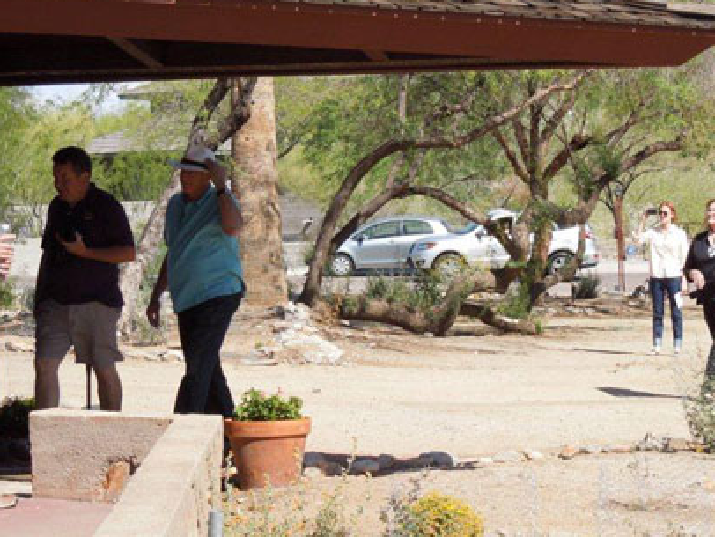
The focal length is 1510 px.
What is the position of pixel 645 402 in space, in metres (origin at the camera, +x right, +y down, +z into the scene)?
(2.72, 1.27, 14.17)

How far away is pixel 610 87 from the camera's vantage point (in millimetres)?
24062

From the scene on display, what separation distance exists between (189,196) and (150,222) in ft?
36.7

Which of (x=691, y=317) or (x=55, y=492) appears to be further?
(x=691, y=317)

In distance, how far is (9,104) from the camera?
93.1 ft

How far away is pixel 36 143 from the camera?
100 ft

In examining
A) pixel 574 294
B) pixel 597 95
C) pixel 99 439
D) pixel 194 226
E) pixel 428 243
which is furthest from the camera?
pixel 428 243

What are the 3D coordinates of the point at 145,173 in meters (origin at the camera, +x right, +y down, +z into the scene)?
(-3.88, -1.74, 27.71)

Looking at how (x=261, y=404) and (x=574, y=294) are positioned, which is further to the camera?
(x=574, y=294)

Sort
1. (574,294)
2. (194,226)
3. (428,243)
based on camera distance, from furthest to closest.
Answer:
(428,243), (574,294), (194,226)

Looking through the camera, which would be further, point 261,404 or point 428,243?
point 428,243

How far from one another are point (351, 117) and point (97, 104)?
7529 millimetres

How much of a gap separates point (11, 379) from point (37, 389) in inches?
263

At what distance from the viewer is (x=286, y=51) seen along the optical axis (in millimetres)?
9407

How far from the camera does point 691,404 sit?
10801 mm

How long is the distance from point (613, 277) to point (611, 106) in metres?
17.9

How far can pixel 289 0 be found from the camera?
7480 millimetres

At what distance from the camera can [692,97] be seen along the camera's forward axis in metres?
23.3

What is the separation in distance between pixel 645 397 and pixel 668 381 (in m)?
1.57

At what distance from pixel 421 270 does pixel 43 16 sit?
16554 mm

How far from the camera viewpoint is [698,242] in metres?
13.0

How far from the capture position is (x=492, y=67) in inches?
357

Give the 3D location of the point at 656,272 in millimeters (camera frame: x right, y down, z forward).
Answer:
(3607, 43, 18100)
